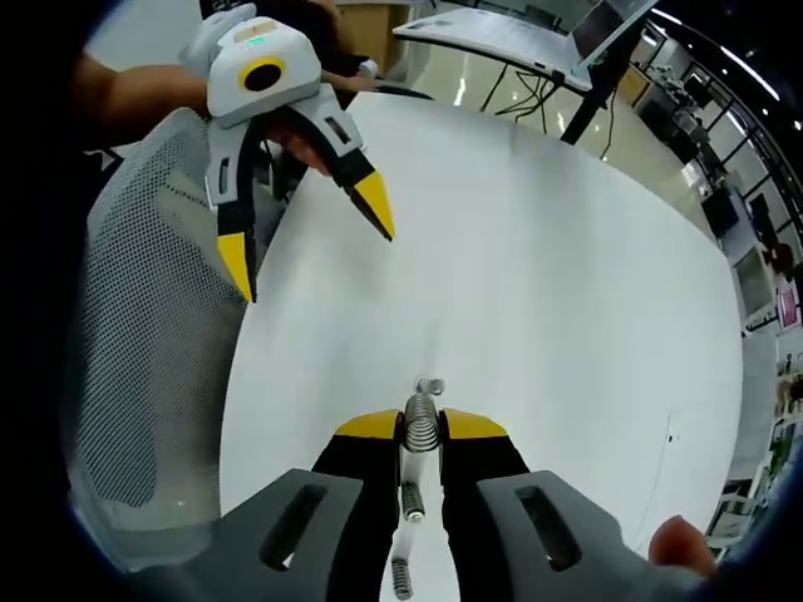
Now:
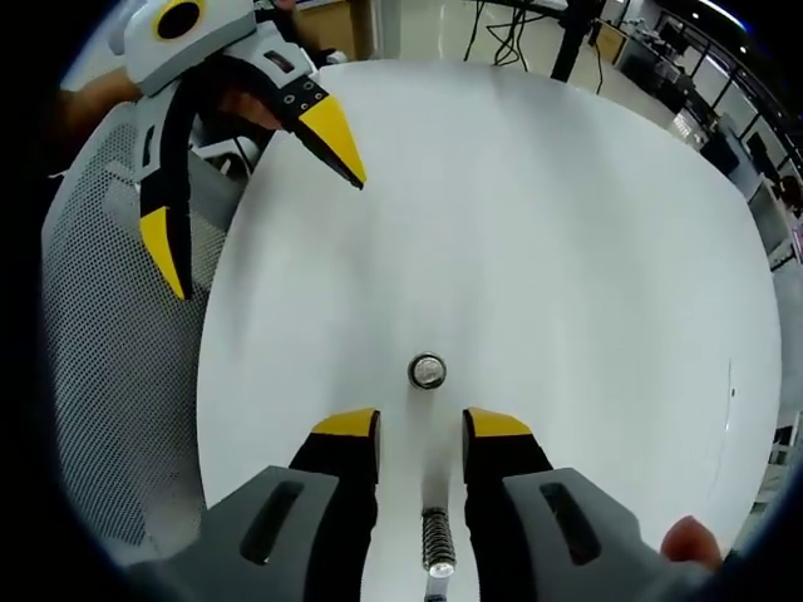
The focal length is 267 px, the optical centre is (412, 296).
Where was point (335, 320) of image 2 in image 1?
[357, 339]
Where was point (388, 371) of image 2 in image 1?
[392, 381]
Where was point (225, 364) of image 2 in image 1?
[259, 359]
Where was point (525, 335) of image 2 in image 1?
[492, 369]
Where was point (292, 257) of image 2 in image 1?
[326, 283]
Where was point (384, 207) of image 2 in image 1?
[403, 255]
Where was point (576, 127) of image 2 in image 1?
[573, 195]
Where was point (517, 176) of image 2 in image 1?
[510, 241]
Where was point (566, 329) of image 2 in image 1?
[524, 368]
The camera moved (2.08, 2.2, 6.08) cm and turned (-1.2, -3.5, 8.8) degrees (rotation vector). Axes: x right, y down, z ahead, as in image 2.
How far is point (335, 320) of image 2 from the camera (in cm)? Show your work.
In image 1: (357, 339)
Lens distortion: small
Without the rotation = (357, 339) rotated by (1.2, 3.5, -8.8) degrees = (381, 339)
Disparity in x = 381 - 335 = 46 px
Pixels from centre = 381 - 412 = -31 px
Depth = (focal length * move right - pixels from centre * move ahead) / disparity = (267 * 2.08 - (-31) * 6.08) / 46 = (555.36 - (-188.48)) / 46 = 743.84 / 46 = 16.2 cm
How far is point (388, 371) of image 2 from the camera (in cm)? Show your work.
In image 1: (392, 381)
Lens distortion: small
Without the rotation = (392, 381) rotated by (1.2, 3.5, -8.8) degrees = (421, 376)
Disparity in x = 421 - 388 = 33 px
Pixels from centre = 421 - 412 = 9 px
Depth = (focal length * move right - pixels from centre * move ahead) / disparity = (267 * 2.08 - 9 * 6.08) / 33 = (555.36 - 54.72) / 33 = 500.64 / 33 = 15.2 cm
